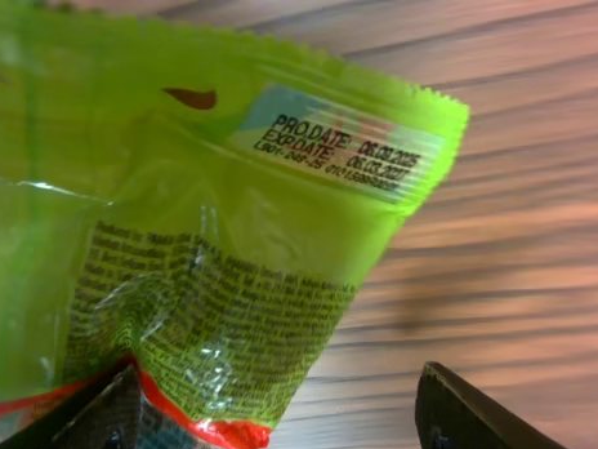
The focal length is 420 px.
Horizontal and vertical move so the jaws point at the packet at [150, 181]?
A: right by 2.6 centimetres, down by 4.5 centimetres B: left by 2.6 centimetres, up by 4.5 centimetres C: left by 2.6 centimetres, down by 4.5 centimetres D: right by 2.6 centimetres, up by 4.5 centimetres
B

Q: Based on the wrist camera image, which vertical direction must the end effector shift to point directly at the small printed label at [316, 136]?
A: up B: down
A

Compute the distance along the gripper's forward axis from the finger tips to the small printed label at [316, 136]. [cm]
1.2 centimetres

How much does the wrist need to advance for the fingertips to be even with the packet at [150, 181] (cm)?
0.9 centimetres

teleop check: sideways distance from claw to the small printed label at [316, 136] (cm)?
right by 0.8 centimetres

